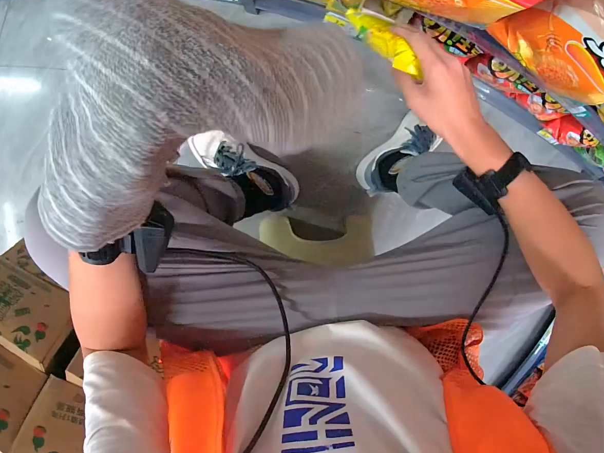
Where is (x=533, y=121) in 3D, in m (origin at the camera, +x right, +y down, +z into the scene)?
(0.587, -0.266, 0.614)

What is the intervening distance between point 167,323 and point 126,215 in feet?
0.756

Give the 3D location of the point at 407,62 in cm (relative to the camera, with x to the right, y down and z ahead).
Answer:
(12.2, -19.2, 31.9)

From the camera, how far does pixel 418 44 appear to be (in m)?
0.302

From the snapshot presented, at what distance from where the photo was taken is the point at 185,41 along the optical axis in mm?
115

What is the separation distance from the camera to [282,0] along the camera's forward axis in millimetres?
530

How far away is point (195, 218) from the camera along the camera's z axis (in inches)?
16.26

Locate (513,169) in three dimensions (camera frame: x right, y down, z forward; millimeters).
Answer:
(244, -64, 301)

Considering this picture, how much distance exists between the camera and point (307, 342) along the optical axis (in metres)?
0.332

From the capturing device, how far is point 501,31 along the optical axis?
10.23 inches

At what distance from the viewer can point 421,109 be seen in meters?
0.328

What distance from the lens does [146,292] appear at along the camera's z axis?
1.130 ft

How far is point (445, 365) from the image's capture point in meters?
0.401
